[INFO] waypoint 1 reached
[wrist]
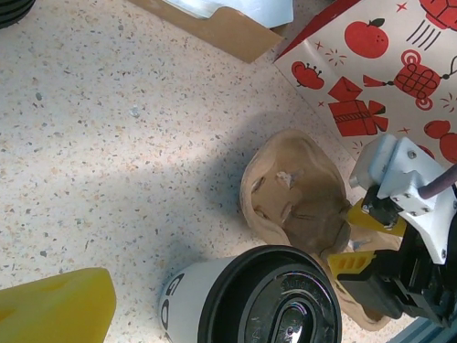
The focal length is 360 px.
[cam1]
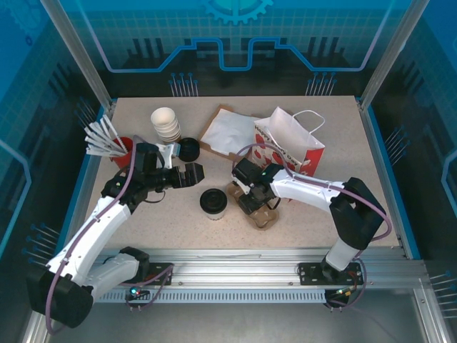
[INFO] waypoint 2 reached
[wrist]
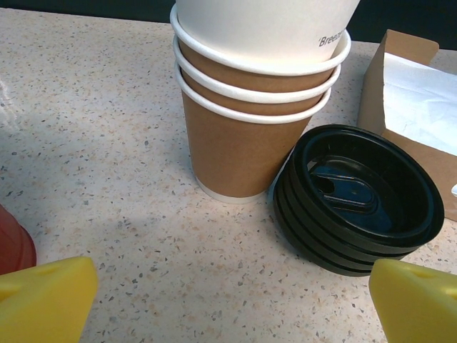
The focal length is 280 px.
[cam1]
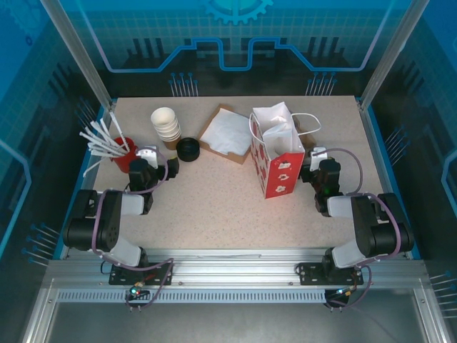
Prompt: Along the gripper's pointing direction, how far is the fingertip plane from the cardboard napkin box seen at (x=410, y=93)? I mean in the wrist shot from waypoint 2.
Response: 8.8 in

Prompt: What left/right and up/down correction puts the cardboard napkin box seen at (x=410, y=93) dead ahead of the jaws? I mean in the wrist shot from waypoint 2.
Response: right: 7.1 in / up: 0.6 in

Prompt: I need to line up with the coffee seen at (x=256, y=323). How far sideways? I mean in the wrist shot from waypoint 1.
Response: left: 0.6 in

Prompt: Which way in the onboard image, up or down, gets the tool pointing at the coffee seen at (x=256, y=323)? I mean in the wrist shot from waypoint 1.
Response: down

